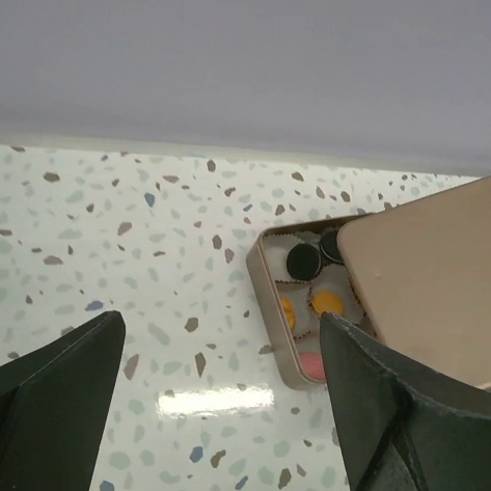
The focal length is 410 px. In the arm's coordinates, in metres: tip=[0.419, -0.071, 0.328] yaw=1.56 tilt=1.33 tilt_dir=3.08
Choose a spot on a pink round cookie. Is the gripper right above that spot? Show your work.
Pink round cookie: pixel (310, 360)
Going straight down, the gripper lands at: (166, 413)
Offset right in the image ≈ 0.156 m
Offset up in the image ≈ 0.058 m
Image right, in the arm's axes = (cos(yaw), sin(yaw)) = (cos(1.56), sin(1.56)) = (0.011, 1.000)
Image up, in the arm's axes = (-sin(yaw), cos(yaw)) = (-1.000, 0.011)
Move = offset right × image right + offset up × image up = 0.156 × (0.011, 1.000) + 0.058 × (-1.000, 0.011) = (-0.056, 0.157) m
Goal = tip + move = (0.419, -0.071) + (-0.056, 0.157) = (0.363, 0.086) m
Length of the move = √((-0.056)² + 0.157²) = 0.167 m
Lined up (within 0.02 m)? 0.167 ≥ 0.02, so no
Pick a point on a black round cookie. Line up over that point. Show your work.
Black round cookie: pixel (303, 258)
Going straight down, the gripper lands at: (166, 413)
Offset right in the image ≈ 0.151 m
Offset up in the image ≈ 0.180 m
Image right, in the arm's axes = (cos(yaw), sin(yaw)) = (cos(1.56), sin(1.56)) = (0.011, 1.000)
Image up, in the arm's axes = (-sin(yaw), cos(yaw)) = (-1.000, 0.011)
Move = offset right × image right + offset up × image up = 0.151 × (0.011, 1.000) + 0.180 × (-1.000, 0.011) = (-0.178, 0.153) m
Goal = tip + move = (0.419, -0.071) + (-0.178, 0.153) = (0.241, 0.082) m
Length of the move = √((-0.178)² + 0.153²) = 0.235 m
Lined up before the move (within 0.02 m)? 0.235 ≥ 0.02, so no
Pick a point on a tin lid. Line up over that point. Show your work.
Tin lid: pixel (460, 282)
Going straight down, the gripper lands at: (166, 413)
Offset right in the image ≈ 0.227 m
Offset up in the image ≈ 0.089 m
Image right, in the arm's axes = (cos(yaw), sin(yaw)) = (cos(1.56), sin(1.56)) = (0.011, 1.000)
Image up, in the arm's axes = (-sin(yaw), cos(yaw)) = (-1.000, 0.011)
Move = offset right × image right + offset up × image up = 0.227 × (0.011, 1.000) + 0.089 × (-1.000, 0.011) = (-0.087, 0.228) m
Goal = tip + move = (0.419, -0.071) + (-0.087, 0.228) = (0.332, 0.157) m
Length of the move = √((-0.087)² + 0.228²) = 0.244 m
Lined up before the move (within 0.02 m)? 0.244 ≥ 0.02, so no
